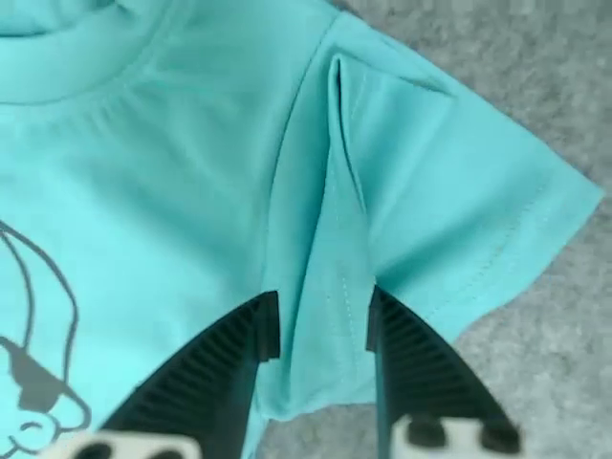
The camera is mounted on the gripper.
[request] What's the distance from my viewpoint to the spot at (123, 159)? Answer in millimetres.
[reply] 158
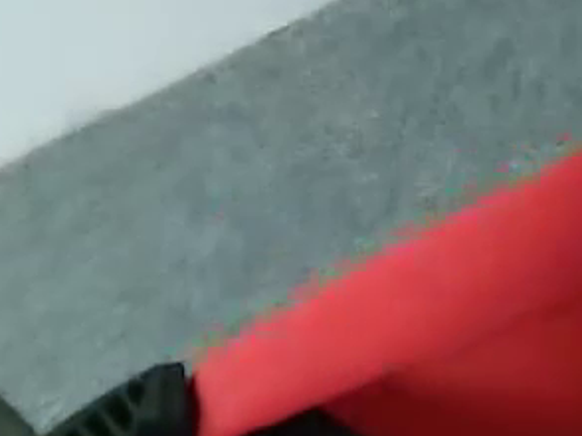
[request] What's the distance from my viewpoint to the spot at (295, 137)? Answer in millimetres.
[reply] 464
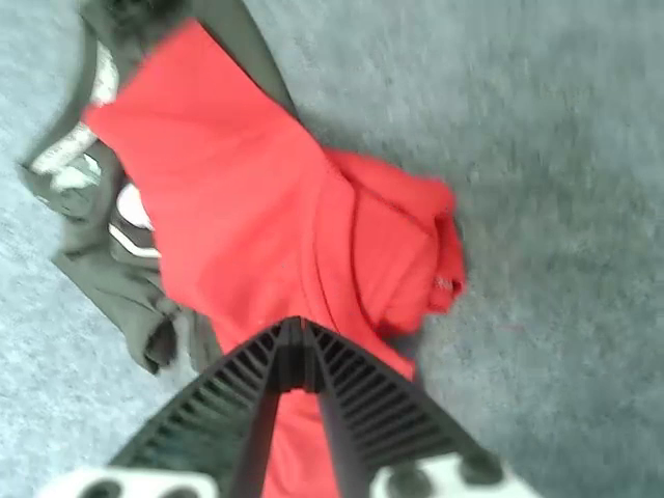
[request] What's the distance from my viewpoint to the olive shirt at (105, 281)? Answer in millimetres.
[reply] 285
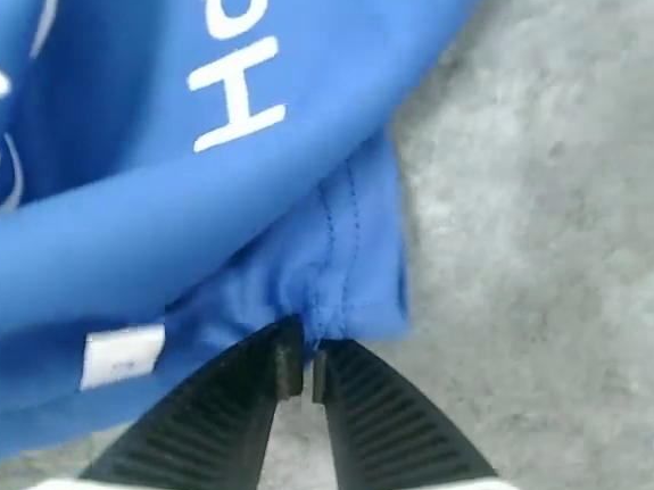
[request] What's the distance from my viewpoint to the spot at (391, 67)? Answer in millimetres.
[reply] 98
